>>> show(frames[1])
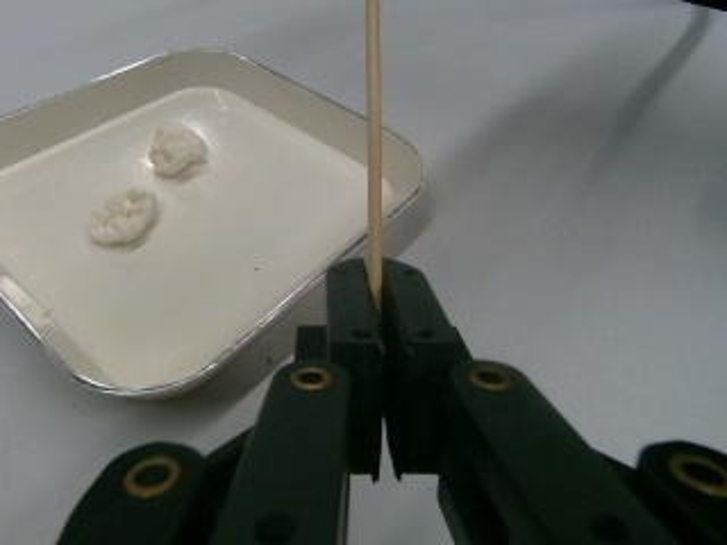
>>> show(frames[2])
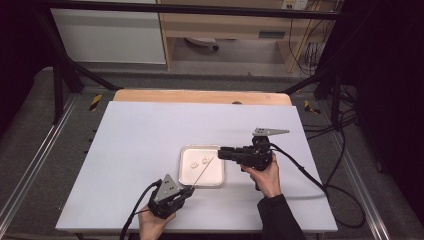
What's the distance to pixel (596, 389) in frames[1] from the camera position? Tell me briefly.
It's 161 millimeters away.
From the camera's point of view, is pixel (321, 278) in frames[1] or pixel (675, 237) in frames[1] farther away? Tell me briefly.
That would be pixel (675, 237) in frames[1].
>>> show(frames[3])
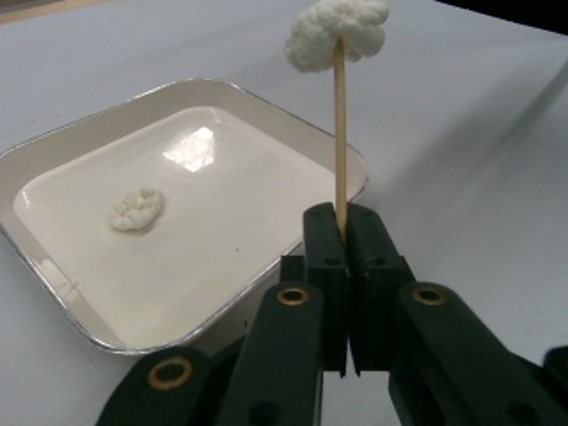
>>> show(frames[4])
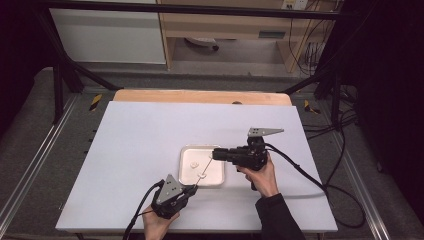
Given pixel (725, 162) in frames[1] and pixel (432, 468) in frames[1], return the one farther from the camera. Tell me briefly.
Pixel (725, 162) in frames[1], I'd say.
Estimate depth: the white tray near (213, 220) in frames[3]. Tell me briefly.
Its depth is about 190 millimeters.
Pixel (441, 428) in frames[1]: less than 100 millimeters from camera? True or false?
True.
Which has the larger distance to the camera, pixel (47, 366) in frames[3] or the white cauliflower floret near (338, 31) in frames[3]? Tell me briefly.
The more distant is pixel (47, 366) in frames[3].
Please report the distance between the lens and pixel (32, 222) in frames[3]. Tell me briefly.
The camera is 189 millimeters from pixel (32, 222) in frames[3].
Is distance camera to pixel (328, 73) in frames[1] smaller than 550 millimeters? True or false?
True.
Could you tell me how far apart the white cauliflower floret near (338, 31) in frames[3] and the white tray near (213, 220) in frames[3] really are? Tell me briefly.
Estimated: 114 millimeters.
